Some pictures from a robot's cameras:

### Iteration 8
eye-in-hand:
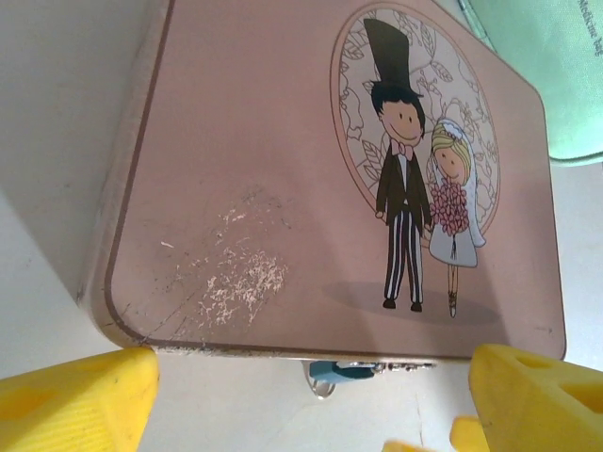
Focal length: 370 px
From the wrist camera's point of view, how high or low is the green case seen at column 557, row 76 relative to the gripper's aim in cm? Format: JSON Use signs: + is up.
{"up_cm": 4.9}

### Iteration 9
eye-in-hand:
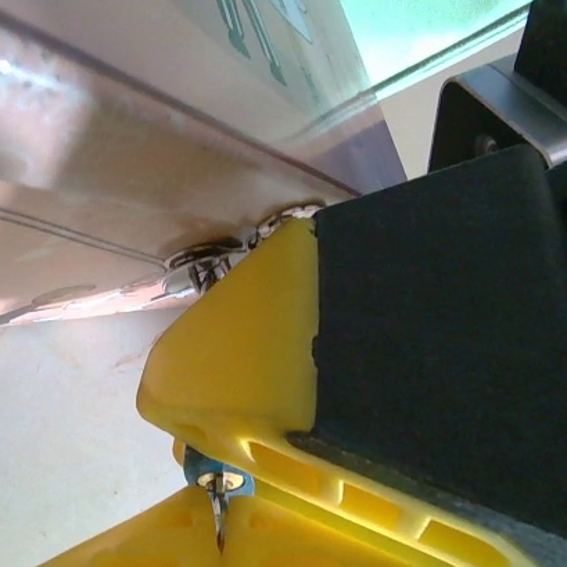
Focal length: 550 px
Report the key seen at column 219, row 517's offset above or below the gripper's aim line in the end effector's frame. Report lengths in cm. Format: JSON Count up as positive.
{"up_cm": 1.1}
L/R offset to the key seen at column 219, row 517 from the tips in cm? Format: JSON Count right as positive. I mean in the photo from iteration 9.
{"right_cm": -0.1}

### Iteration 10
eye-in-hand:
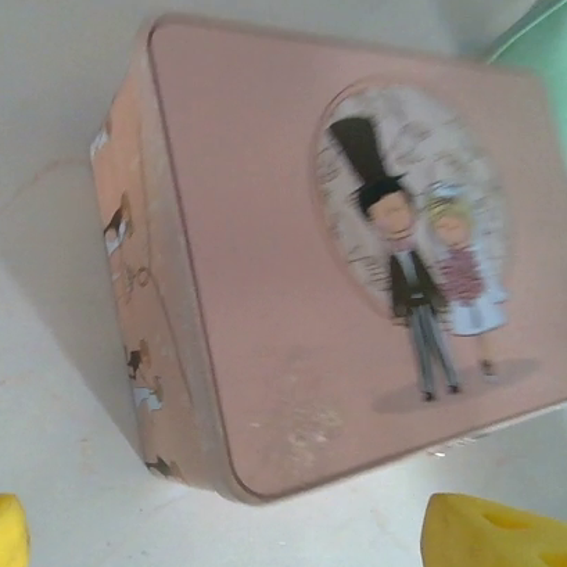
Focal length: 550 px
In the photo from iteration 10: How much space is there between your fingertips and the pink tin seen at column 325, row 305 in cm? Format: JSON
{"estimate_cm": 12.4}

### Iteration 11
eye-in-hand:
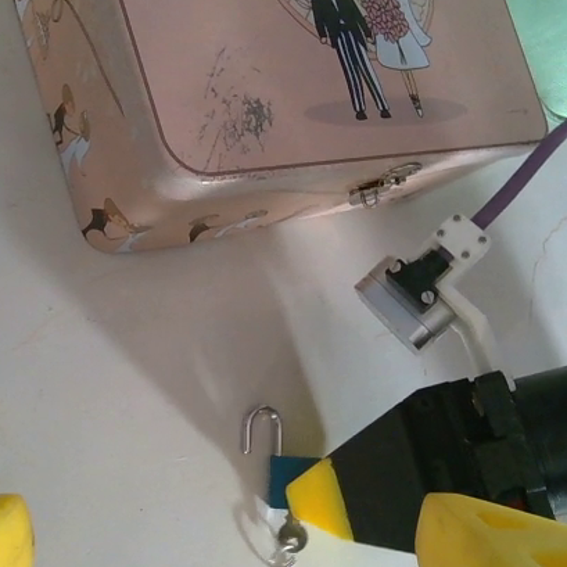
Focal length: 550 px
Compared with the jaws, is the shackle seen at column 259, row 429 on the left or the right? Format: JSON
{"estimate": "right"}

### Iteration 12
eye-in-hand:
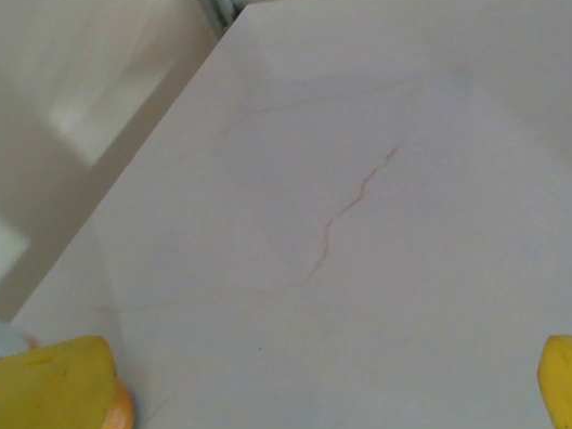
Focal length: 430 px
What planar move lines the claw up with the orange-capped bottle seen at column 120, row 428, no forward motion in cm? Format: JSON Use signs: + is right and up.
{"right_cm": -8.7, "up_cm": -9.7}
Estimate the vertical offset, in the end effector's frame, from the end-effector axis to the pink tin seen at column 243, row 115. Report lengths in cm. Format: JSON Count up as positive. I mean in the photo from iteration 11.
{"up_cm": 5.4}
